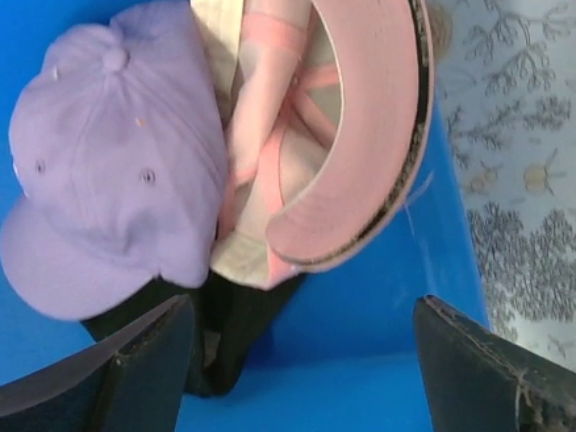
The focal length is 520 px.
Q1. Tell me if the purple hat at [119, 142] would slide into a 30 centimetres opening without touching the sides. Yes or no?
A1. Yes.

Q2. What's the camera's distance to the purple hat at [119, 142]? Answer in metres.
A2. 0.271 metres.

